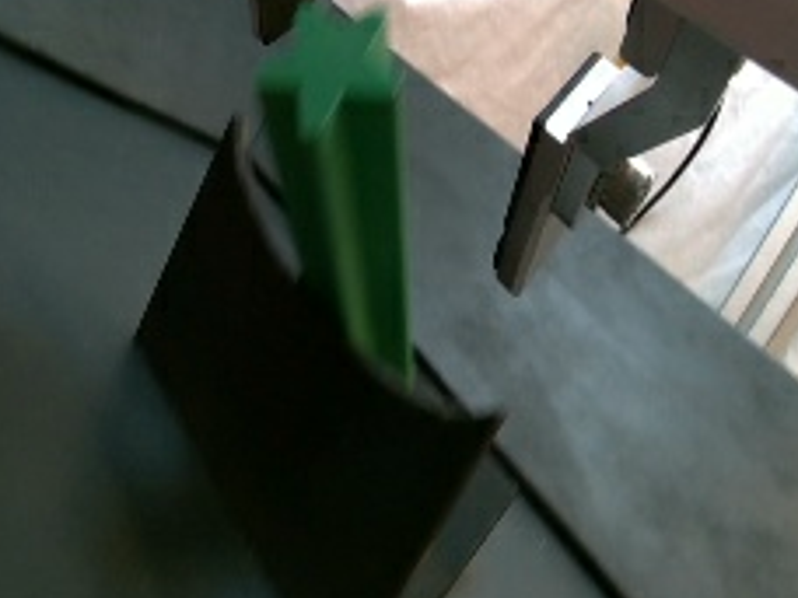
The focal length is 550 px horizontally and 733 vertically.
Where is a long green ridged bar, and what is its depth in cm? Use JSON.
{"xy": [330, 103], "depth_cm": 12.0}
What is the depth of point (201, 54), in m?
0.458
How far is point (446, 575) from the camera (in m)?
0.210
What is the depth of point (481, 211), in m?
0.463
